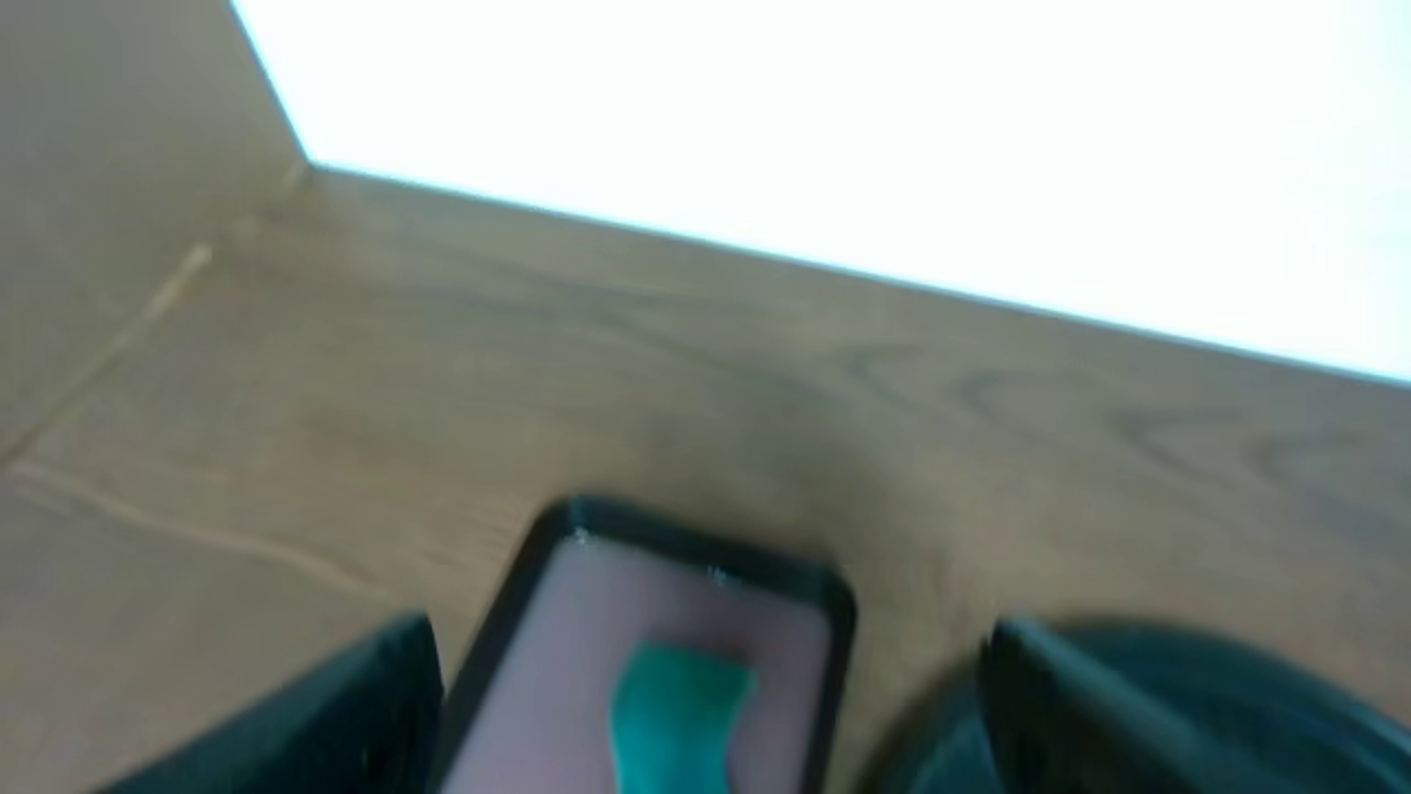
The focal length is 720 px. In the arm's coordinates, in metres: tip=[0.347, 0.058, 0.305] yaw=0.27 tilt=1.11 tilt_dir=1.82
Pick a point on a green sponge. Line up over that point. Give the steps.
Green sponge: pixel (684, 687)
Going straight down, the gripper lands: below the image
Gap right in the image ≈ -0.001 m
Gap up in the image ≈ 0.072 m
Image right, in the arm's axes = (cos(yaw), sin(yaw)) = (cos(0.27), sin(0.27)) = (0.964, 0.267)
Image up, in the arm's axes = (-sin(yaw), cos(yaw)) = (-0.267, 0.964)
Move = gap right × image right + gap up × image up = -0.001 × (0.964, 0.267) + 0.072 × (-0.267, 0.964) = (-0.020, 0.069) m
Goal = tip + move = (0.347, 0.058) + (-0.020, 0.069) = (0.327, 0.127) m
Distance to move = √((-0.020)² + 0.069²) = 0.072 m
Lined up to begin with (within 0.02 m)? 0.072 ≥ 0.02, so no
